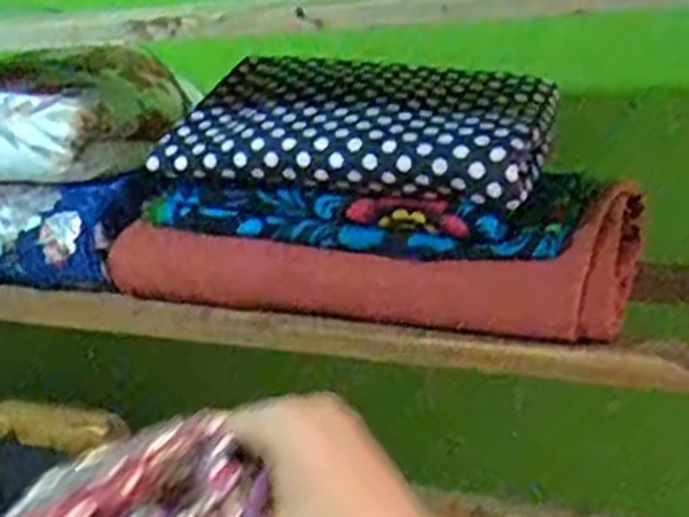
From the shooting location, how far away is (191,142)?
2.292 feet

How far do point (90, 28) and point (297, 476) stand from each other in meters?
0.42

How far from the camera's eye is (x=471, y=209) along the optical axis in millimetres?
633

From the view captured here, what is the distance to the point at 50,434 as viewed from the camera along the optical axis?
0.97m

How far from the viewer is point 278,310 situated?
686 millimetres

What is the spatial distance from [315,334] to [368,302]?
0.04m

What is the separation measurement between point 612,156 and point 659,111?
0.405 feet

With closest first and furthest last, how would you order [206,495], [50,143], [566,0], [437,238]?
[206,495] → [566,0] → [437,238] → [50,143]

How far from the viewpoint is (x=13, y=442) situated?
3.154ft

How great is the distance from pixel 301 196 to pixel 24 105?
0.852 ft

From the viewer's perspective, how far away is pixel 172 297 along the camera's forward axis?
0.72 meters

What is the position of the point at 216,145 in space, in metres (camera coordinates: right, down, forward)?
(-0.094, -0.083, 0.685)

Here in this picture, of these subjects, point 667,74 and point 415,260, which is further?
point 667,74

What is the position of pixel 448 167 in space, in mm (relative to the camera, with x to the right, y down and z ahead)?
(69, -60, 622)

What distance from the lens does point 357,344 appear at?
0.66 metres

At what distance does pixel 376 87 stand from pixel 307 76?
2.42 inches

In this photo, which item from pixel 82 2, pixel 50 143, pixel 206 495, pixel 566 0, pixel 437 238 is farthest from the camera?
pixel 82 2

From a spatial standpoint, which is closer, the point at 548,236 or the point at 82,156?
the point at 548,236

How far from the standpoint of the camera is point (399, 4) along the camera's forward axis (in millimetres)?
597

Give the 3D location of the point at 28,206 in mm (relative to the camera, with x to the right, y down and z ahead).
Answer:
(-263, -43, 768)

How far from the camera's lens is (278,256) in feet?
2.24

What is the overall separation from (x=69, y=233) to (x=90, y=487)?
17.32 inches
